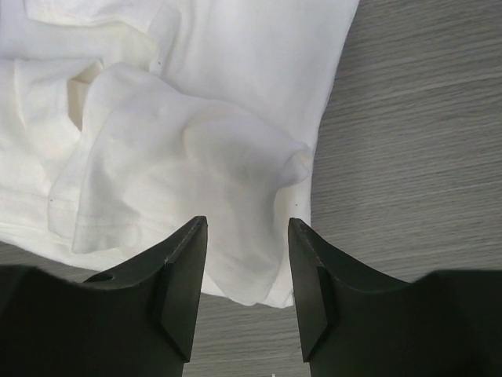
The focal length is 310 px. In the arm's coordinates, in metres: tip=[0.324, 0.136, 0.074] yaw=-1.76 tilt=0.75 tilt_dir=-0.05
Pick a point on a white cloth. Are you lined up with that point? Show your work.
White cloth: pixel (124, 151)
Spot straight below the gripper: (251, 216)
Error right in the picture ≈ -0.064 m
Error up in the picture ≈ 0.036 m
Picture right, in the arm's axes = (cos(yaw), sin(yaw)) = (cos(-1.76), sin(-1.76)) = (-0.188, -0.982)
Picture up, in the arm's axes = (-sin(yaw), cos(yaw)) = (0.982, -0.188)
Move = error right × picture right + error up × picture up = -0.064 × (-0.188, -0.982) + 0.036 × (0.982, -0.188) = (0.047, 0.056) m
New position = tip + move = (0.324, 0.136) + (0.047, 0.056) = (0.371, 0.192) m
Distance to move = √(0.047² + 0.056²) = 0.073 m
Lined up (within 0.02 m)? 0.073 ≥ 0.02, so no
